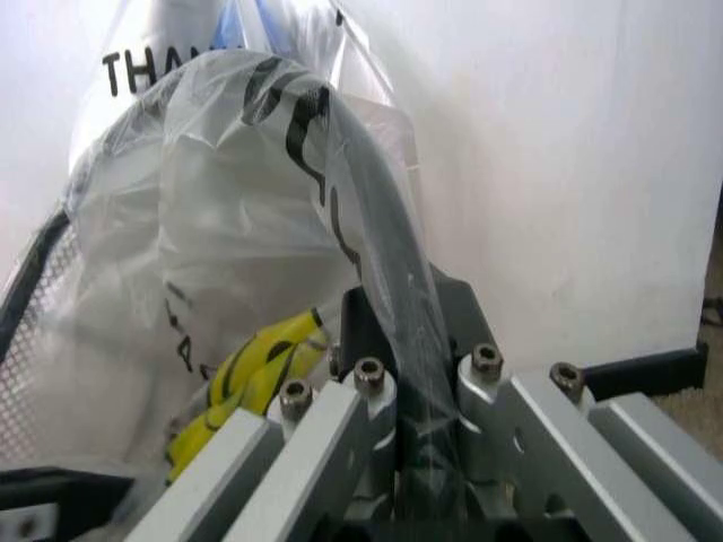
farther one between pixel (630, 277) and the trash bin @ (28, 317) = Pixel (630, 277)
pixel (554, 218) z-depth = 44.3 cm
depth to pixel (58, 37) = 40.7 cm
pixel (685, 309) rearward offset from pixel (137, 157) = 32.1 cm
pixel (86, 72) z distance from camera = 41.7 cm
